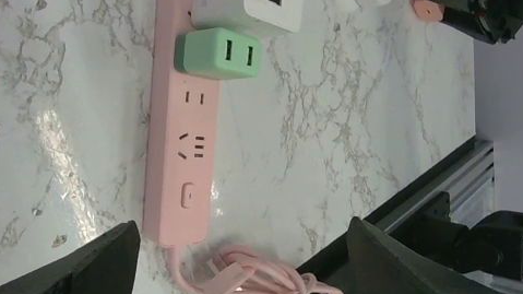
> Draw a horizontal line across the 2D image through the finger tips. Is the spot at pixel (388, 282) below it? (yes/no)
yes
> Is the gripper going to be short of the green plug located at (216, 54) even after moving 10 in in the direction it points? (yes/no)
no
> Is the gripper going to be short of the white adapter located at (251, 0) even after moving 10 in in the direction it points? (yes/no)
no
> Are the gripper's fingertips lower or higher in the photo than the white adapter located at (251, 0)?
lower
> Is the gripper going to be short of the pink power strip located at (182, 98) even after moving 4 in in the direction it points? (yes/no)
yes
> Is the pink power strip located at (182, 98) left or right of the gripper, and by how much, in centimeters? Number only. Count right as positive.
-4.3
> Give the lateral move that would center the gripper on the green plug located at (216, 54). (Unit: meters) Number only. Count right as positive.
-0.016
